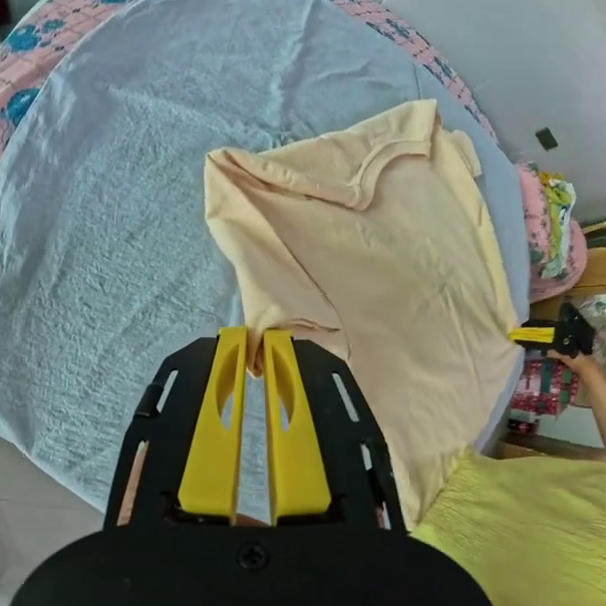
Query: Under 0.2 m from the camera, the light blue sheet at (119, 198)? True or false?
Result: false
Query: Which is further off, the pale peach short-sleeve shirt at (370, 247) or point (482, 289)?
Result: Point (482, 289), it's more distant.
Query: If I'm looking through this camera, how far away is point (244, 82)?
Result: The depth is 0.39 m.
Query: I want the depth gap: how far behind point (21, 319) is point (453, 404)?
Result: Just about 0.39 m.
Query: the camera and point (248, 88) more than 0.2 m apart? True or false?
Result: true
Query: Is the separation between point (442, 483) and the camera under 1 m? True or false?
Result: true
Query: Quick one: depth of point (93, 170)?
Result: It's roughly 0.27 m from the lens.
